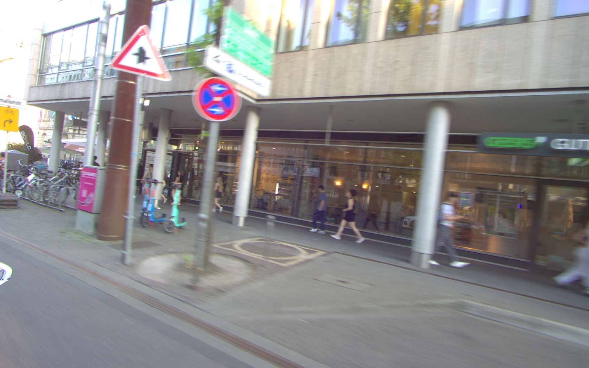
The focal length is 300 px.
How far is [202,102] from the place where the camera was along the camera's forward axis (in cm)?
415

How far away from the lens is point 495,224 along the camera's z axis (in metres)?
9.30

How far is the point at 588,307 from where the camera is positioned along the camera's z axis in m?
5.53

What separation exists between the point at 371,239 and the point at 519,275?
433 centimetres

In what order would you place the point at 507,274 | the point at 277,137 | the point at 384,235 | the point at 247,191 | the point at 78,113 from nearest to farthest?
the point at 507,274, the point at 247,191, the point at 384,235, the point at 277,137, the point at 78,113

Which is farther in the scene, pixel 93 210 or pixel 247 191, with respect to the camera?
pixel 247 191

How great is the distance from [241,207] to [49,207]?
5.64 meters

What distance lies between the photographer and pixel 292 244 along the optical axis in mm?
8152

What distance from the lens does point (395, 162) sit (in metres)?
15.3

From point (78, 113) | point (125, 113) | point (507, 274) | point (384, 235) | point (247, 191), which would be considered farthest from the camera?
point (78, 113)

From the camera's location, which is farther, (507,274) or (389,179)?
(389,179)

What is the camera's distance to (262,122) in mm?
12100

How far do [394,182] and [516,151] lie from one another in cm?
907

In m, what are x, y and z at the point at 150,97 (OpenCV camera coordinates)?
(-5.01, -3.15, 10.44)

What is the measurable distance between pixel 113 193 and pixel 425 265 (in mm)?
7002

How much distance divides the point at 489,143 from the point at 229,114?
5.62 m

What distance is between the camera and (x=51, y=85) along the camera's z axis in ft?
46.3

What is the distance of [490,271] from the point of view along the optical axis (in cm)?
787

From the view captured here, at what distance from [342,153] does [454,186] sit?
18.3ft

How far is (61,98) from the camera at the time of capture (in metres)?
13.3

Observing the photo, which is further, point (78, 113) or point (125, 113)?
point (78, 113)

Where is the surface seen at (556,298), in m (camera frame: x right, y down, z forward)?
(5.09, 1.99, 5.90)

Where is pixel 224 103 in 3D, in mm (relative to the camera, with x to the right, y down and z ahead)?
(-995, -1193, 4230)
